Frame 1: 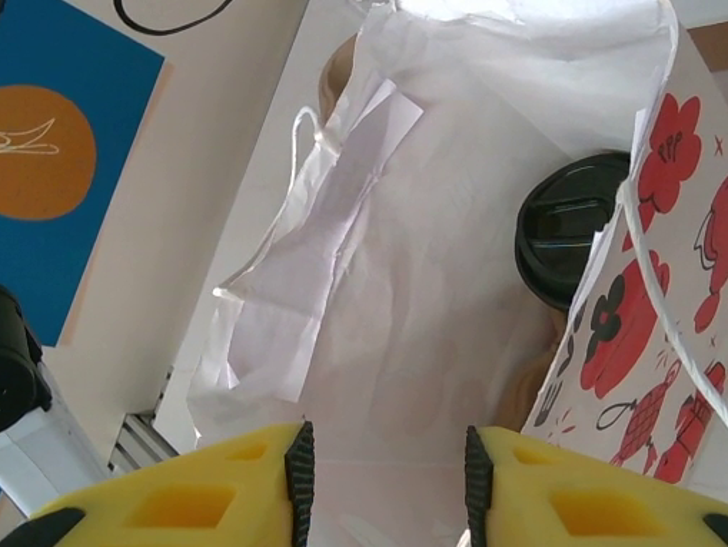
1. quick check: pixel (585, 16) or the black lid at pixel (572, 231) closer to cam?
pixel (585, 16)
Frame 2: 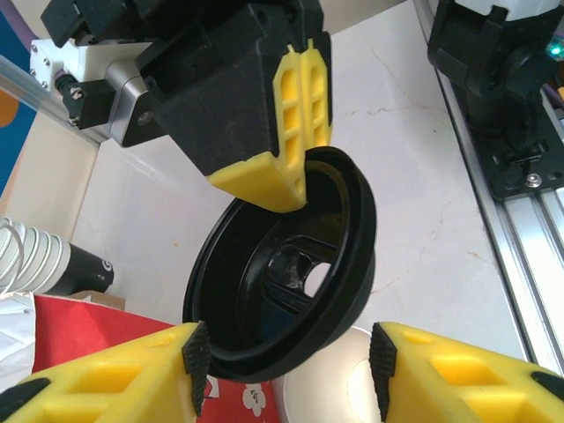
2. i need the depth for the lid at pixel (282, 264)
15.0 cm
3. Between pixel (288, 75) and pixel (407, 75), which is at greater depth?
pixel (407, 75)
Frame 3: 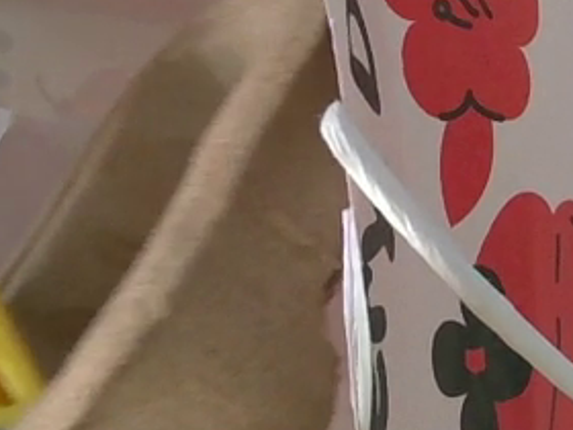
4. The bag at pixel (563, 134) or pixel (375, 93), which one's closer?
pixel (375, 93)
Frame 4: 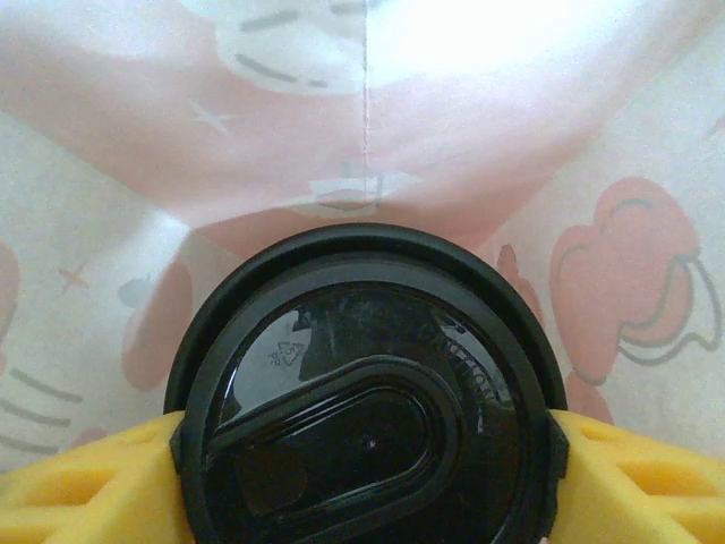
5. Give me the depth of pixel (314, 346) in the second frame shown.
10.3 cm
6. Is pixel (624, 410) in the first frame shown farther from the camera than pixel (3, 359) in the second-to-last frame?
yes
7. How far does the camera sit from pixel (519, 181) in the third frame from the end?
32.7 cm
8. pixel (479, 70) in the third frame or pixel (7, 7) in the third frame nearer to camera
pixel (479, 70) in the third frame
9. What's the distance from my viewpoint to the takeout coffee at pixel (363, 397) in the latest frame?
8.7 cm
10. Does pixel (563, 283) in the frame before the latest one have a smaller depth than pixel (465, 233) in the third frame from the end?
yes
